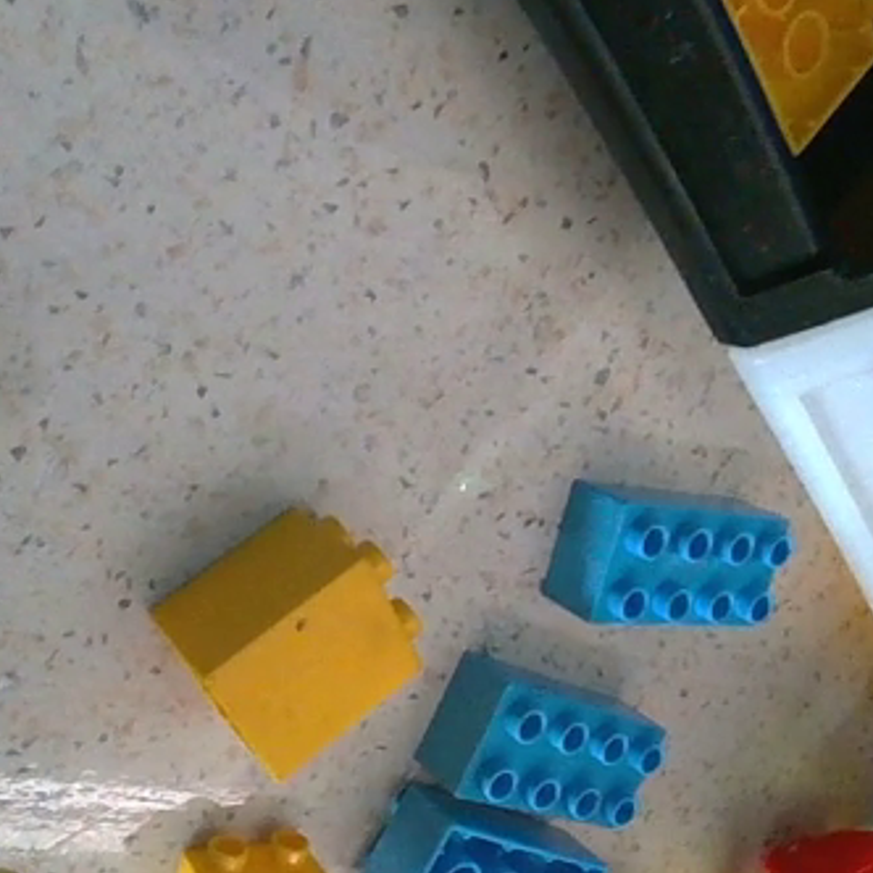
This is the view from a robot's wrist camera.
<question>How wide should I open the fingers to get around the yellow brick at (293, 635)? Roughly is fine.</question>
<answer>4 cm</answer>
